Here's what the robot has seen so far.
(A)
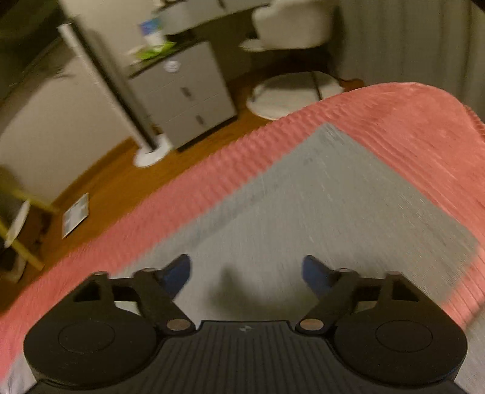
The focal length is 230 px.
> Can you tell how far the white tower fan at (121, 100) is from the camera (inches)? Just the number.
39.4
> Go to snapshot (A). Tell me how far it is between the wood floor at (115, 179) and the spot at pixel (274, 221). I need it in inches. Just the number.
56.0
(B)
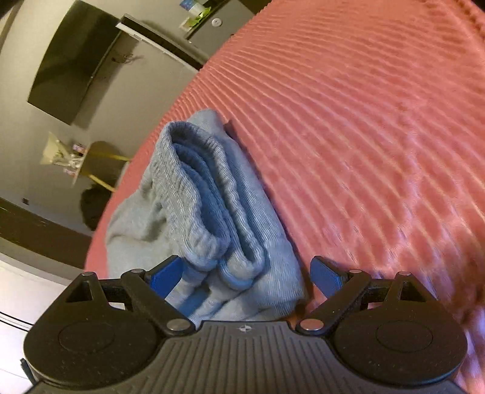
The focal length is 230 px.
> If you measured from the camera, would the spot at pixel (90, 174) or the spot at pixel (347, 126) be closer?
spot at pixel (347, 126)
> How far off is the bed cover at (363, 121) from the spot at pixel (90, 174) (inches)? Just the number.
78.1
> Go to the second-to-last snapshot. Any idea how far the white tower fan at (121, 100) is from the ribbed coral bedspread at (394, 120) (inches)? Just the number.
49.1
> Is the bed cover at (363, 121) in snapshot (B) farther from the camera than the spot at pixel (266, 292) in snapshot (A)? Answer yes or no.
no
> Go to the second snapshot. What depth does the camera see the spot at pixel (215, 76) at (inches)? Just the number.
16.5
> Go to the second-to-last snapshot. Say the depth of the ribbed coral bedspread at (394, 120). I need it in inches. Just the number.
10.2
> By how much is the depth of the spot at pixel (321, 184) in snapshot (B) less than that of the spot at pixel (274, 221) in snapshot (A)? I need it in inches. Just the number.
2.7
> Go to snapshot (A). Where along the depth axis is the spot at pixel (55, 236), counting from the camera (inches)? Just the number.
48.1
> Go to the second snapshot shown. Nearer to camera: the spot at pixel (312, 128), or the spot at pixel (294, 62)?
spot at pixel (312, 128)
